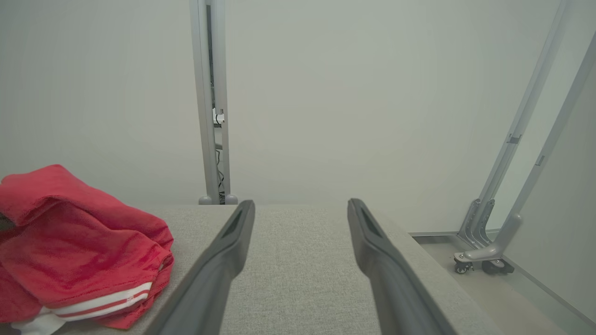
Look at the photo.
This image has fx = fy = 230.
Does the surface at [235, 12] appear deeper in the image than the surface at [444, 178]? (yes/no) No.
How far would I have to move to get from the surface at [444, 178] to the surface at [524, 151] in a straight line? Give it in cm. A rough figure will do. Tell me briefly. I get 29 cm.
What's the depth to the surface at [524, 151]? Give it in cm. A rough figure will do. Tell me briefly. The camera is 79 cm from the surface at [524, 151].
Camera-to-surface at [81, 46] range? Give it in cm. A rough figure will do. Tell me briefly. The depth is 50 cm.
